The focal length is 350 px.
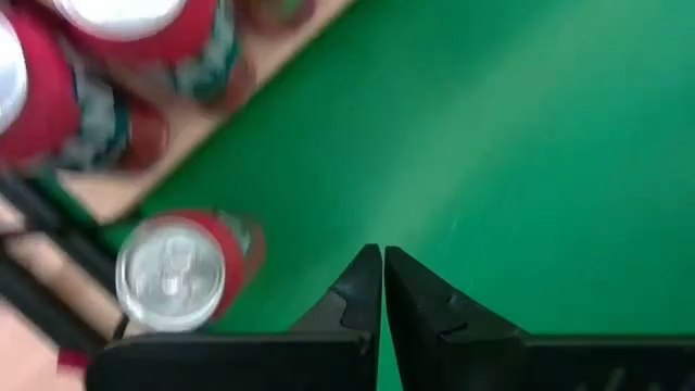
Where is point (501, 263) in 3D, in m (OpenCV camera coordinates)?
(0.136, 0.058, 0.316)

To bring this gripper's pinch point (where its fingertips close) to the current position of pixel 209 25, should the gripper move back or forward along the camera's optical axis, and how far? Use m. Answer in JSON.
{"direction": "forward", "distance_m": 0.042}

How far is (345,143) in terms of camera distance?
11.99 inches

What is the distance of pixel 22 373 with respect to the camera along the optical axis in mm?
276

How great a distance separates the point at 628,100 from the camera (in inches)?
13.00

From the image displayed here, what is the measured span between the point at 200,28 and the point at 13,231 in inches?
10.04

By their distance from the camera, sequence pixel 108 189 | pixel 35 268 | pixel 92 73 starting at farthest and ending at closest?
1. pixel 35 268
2. pixel 108 189
3. pixel 92 73

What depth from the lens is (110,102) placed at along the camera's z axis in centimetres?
16.9

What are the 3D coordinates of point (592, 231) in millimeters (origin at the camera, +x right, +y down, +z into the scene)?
(225, 31, 325)

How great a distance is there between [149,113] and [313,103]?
13.0 cm

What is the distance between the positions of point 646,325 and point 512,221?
16.7 centimetres

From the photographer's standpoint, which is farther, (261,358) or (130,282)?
(130,282)

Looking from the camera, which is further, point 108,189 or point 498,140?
point 498,140

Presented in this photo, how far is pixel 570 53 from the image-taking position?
0.33 m

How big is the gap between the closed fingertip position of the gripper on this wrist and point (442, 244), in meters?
0.21

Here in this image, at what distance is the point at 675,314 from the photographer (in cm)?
33.2

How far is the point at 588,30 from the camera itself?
12.88 inches

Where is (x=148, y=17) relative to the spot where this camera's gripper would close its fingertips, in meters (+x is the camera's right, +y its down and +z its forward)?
(-0.087, -0.088, 0.023)

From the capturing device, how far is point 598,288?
0.33 m

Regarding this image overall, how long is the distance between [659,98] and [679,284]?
17.8 cm

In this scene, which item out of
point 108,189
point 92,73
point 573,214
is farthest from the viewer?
point 573,214

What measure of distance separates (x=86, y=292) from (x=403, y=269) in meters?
0.30

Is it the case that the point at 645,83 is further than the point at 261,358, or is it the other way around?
the point at 645,83

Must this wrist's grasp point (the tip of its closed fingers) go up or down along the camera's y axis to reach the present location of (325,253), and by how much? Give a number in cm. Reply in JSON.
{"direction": "down", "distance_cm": 2.8}

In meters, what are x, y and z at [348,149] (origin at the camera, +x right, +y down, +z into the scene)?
(-0.002, -0.043, 0.305)

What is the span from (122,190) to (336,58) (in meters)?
0.20

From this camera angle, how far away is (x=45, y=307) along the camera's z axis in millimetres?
265
